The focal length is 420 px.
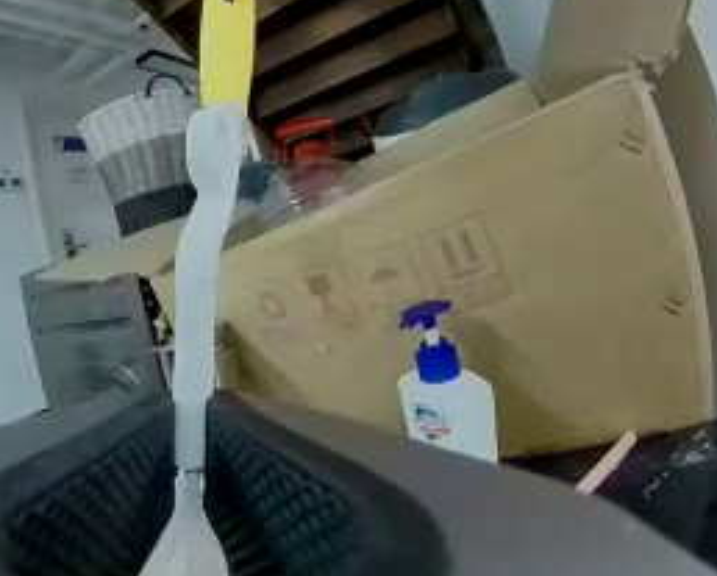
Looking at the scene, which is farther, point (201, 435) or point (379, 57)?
point (379, 57)

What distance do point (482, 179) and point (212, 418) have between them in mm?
265

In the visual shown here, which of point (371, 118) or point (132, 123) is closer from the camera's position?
point (132, 123)

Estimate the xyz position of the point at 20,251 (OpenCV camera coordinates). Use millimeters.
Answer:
(-1994, -132, 1978)

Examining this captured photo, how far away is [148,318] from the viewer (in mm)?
776

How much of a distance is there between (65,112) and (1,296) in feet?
4.698

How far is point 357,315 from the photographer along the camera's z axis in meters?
0.383

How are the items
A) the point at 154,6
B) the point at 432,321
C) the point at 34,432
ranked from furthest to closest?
the point at 154,6 → the point at 432,321 → the point at 34,432

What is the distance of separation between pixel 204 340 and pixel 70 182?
9.921 ft

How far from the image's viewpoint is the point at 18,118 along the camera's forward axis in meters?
1.919

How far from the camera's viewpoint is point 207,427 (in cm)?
10.4

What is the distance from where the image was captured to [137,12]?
6.949ft

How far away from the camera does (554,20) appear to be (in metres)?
0.633

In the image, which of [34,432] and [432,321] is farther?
[432,321]

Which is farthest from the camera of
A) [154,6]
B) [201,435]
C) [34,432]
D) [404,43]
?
[404,43]

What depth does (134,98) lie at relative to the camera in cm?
93.2

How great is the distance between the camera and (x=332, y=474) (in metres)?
0.081

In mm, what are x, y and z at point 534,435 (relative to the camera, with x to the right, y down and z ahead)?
(158, 130, 388)

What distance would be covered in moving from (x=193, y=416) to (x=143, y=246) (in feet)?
2.084

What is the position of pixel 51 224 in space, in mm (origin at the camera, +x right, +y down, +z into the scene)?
(-1947, -345, 2190)

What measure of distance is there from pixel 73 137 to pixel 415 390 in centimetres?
308.3

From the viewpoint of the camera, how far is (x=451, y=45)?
199.2 centimetres

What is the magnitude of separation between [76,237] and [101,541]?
9.702 ft
